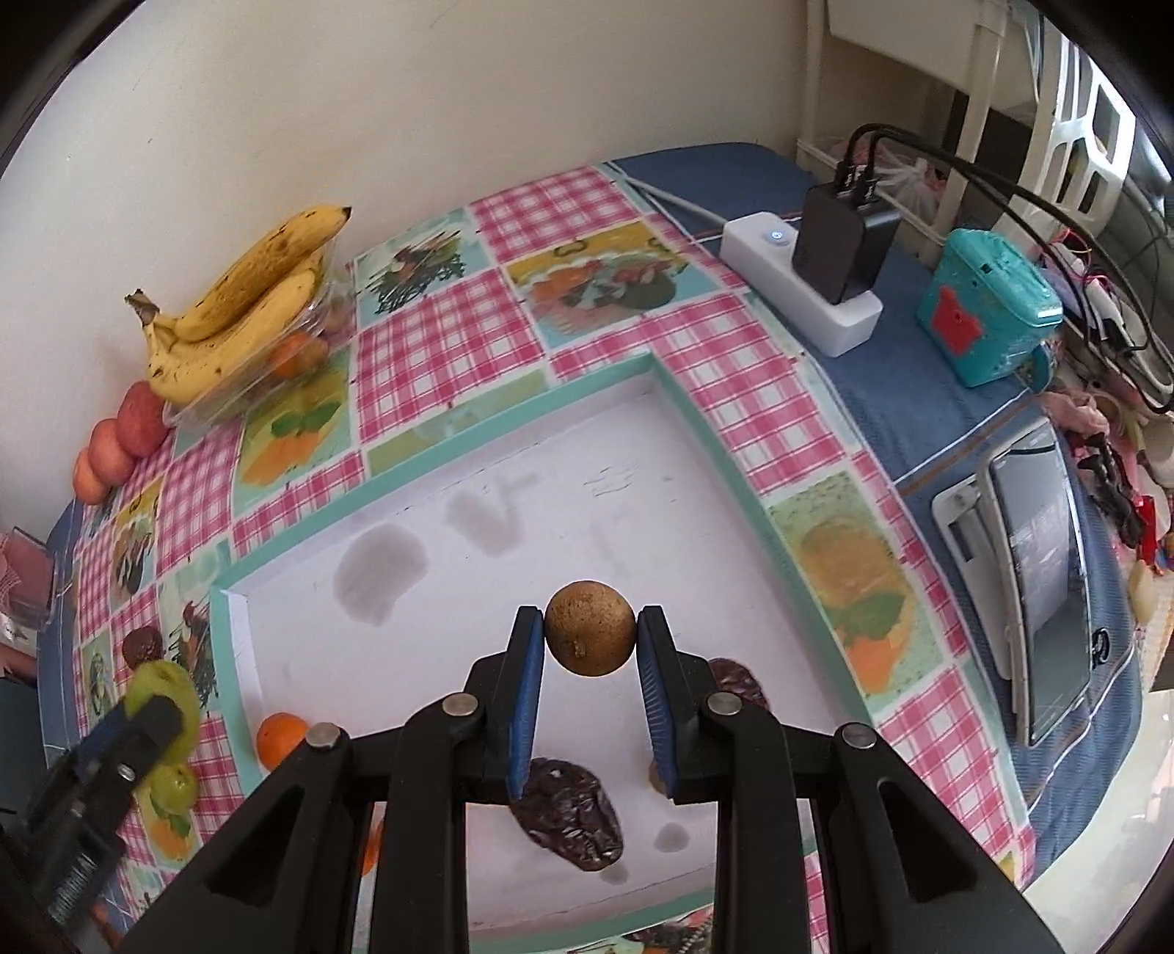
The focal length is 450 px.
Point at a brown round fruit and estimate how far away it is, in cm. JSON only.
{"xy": [588, 624], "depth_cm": 11.5}
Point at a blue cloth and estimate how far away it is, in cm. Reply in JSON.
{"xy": [910, 409], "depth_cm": 21.3}
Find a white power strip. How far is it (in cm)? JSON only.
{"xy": [756, 243], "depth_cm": 24.4}
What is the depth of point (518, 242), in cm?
31.7
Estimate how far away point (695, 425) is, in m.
0.202
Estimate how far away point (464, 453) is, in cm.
21.9
